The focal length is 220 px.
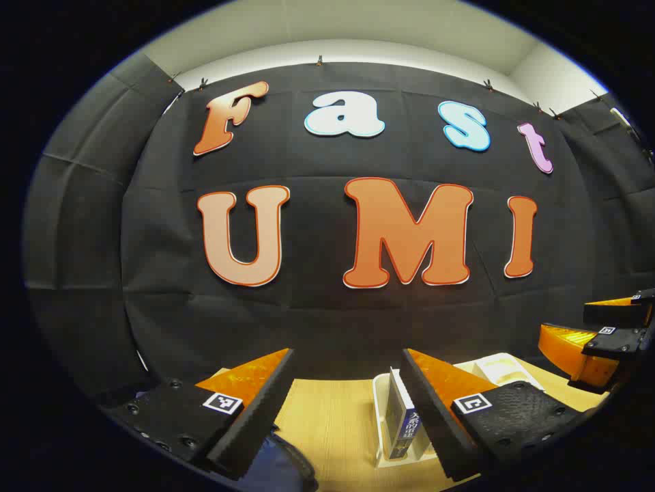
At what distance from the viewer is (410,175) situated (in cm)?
52.9

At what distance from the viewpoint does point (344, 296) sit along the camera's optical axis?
57.1 centimetres

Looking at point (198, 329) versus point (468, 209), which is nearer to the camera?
point (468, 209)

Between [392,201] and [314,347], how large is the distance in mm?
524

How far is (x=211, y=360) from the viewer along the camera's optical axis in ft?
2.017

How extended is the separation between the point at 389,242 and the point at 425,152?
0.311 meters

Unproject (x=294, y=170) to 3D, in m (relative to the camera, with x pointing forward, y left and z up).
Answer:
(0.558, 0.093, 0.232)

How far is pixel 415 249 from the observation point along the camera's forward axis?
0.531 metres

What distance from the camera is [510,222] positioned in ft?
1.644

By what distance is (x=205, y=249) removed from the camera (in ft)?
1.990

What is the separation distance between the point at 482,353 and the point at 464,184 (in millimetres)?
648

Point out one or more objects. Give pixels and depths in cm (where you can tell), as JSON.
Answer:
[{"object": "blue schoolbag", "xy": [278, 471]}, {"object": "light wooden table", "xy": [333, 417], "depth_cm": 41.2}, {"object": "white bookshelf rack", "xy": [379, 400]}]

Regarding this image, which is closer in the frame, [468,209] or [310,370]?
[468,209]

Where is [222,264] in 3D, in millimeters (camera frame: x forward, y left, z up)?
(603, 316, -59)

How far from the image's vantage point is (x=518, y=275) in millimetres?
500

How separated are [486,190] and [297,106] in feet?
2.129

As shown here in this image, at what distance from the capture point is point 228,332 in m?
0.614
